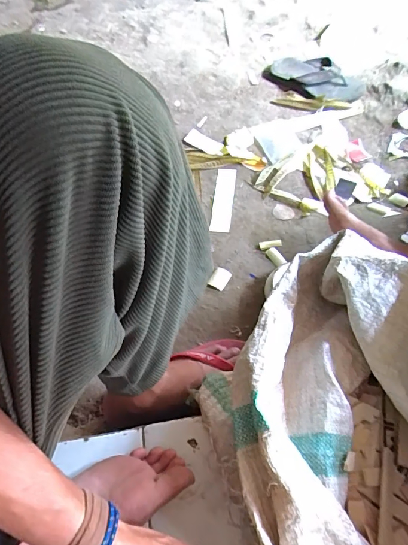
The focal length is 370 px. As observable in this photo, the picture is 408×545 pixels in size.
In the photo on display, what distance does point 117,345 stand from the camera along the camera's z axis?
281 millimetres

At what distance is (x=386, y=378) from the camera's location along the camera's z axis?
1.345 ft

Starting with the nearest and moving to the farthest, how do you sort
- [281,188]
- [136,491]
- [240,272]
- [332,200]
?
[136,491] < [332,200] < [240,272] < [281,188]

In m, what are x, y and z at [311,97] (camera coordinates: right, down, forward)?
(0.280, -0.454, 0.952)

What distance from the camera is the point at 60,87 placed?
0.562 ft

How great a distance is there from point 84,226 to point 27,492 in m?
0.195

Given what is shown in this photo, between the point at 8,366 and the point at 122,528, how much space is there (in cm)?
16.8

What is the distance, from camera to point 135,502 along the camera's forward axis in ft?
1.257

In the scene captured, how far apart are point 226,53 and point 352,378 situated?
40.37 inches

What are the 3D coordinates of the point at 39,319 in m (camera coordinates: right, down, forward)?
(-0.101, 0.029, 0.225)

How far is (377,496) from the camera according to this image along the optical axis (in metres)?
0.413

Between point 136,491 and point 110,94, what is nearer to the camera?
point 110,94

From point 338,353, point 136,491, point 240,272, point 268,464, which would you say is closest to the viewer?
point 268,464

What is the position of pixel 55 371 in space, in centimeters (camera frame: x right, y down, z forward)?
(-10.4, 6.9, 25.8)

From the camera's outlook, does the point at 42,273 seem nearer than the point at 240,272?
Yes

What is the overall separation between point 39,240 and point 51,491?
0.191m

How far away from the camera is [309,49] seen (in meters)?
1.129

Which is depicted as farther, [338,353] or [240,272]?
[240,272]

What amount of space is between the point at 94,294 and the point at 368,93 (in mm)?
1009

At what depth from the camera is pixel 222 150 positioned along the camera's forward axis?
2.987 feet

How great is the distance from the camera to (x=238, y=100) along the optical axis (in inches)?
39.58

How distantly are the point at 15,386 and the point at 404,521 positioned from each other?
1.399 ft

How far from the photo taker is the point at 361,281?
1.373ft
